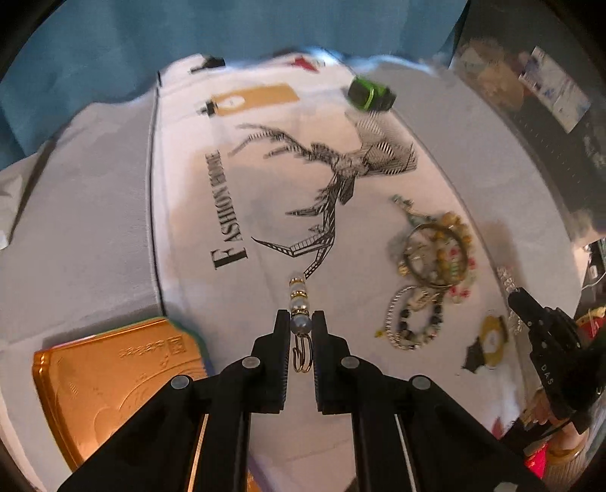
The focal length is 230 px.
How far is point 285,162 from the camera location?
0.708 ft

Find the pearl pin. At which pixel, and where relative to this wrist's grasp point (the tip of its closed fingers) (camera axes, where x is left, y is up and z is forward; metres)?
(300, 303), offset (0.000, 0.007, 0.006)

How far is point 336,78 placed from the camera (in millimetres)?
287

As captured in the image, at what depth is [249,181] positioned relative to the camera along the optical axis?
20.6 cm

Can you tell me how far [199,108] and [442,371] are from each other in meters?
0.405

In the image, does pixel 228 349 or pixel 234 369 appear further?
pixel 228 349

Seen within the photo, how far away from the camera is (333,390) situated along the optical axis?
70 mm

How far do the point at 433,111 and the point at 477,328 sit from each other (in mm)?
334

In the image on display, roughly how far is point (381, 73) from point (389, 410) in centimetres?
47.8

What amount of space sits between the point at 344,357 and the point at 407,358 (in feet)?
0.381

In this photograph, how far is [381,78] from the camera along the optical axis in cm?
30.5

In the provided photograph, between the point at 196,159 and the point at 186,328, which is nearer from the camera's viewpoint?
the point at 186,328

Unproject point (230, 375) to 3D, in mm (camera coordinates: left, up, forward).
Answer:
(25, -42, 73)

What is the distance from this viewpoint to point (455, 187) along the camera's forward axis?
0.229 m

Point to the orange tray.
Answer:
(114,382)

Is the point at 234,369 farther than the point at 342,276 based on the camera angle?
No

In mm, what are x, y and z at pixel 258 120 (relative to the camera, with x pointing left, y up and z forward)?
(51, 161, 237)

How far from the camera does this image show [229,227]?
18.9 centimetres

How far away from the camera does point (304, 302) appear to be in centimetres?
13.8
